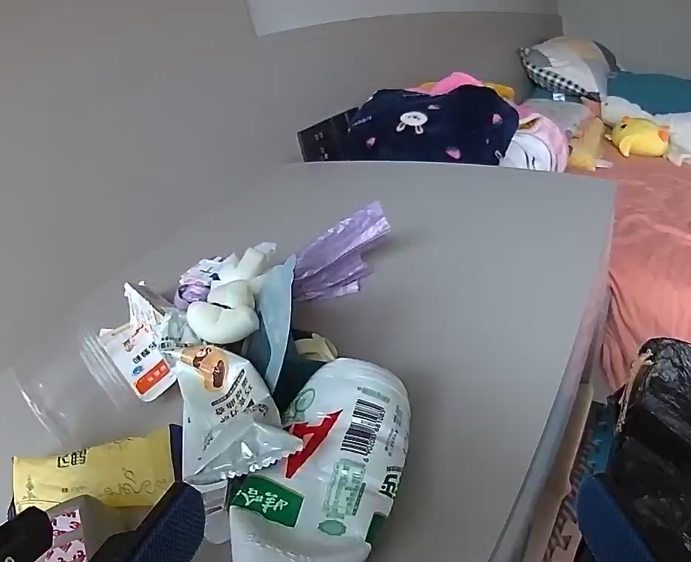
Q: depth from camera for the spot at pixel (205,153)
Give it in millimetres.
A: The estimated depth of the spot at pixel (205,153) from the camera is 589 millimeters.
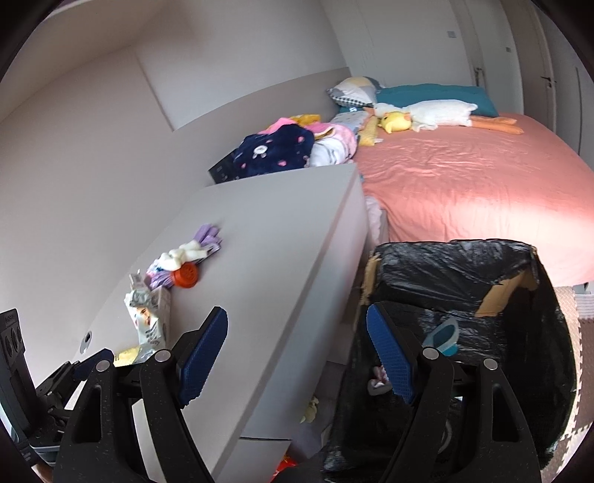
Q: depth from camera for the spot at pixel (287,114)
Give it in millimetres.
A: The estimated depth of the spot at pixel (287,114) from the camera is 1045 millimeters.
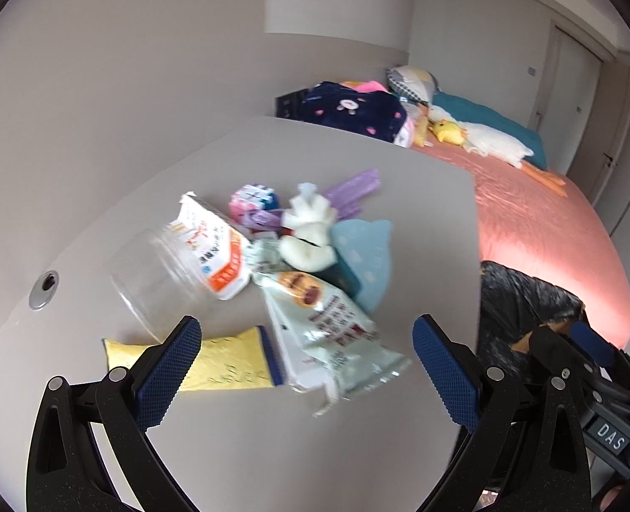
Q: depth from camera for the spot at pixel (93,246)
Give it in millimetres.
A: The estimated depth of the spot at pixel (93,246) from the camera is 246 millimeters.
